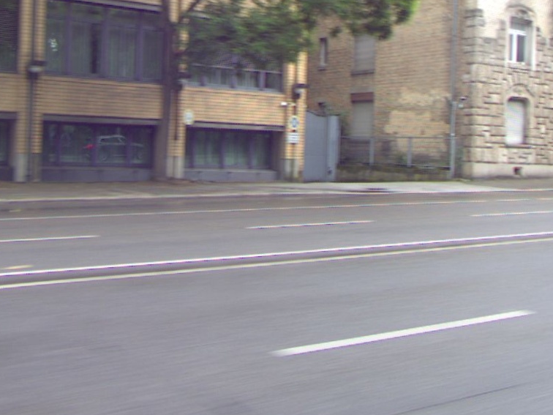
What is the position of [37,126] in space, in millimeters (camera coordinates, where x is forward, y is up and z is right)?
(24289, 2674, -8378)

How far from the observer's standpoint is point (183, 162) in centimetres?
2890

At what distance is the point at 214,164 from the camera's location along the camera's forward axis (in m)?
29.6

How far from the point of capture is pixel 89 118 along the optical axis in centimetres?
2647

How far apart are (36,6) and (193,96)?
7204 millimetres

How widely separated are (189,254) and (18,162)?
1713cm

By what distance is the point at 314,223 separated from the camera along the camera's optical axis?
42.5 feet

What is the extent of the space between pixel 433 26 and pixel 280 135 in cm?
823

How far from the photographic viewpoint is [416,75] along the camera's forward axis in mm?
33448

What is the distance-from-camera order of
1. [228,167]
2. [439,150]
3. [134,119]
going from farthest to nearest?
[439,150]
[228,167]
[134,119]

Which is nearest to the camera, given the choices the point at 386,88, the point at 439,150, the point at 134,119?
the point at 134,119

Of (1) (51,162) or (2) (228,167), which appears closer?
(1) (51,162)

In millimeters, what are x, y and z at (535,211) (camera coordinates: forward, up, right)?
(16041, -19, 5257)

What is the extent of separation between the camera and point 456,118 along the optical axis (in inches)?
1253

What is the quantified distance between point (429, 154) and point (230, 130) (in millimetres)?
8883

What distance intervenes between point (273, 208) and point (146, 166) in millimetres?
13076

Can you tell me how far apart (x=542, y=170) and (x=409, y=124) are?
20.3 ft

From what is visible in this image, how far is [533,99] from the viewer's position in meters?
33.8

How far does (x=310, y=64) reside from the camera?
3880 cm

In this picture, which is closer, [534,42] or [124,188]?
[124,188]

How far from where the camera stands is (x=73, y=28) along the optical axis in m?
25.6

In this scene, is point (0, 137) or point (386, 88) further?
point (386, 88)

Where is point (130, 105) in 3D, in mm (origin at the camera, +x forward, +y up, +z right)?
(26540, 3683, -5510)
